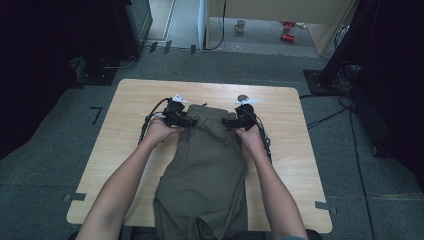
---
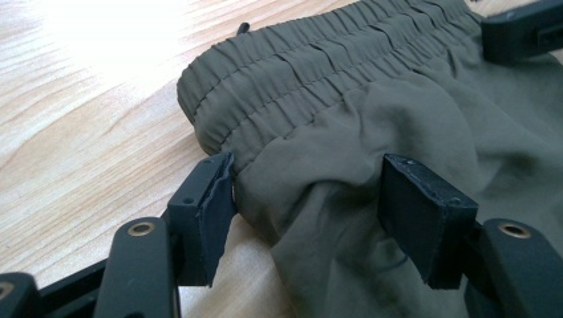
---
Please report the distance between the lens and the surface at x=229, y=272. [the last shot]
~12.1cm

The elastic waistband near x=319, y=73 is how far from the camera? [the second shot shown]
~11.3cm

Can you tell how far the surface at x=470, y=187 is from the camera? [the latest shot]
~11.6cm

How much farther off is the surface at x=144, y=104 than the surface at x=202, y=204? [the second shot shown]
~7.8cm

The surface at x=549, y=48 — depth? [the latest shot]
~12.6cm

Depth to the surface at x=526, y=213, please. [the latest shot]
~13.8cm

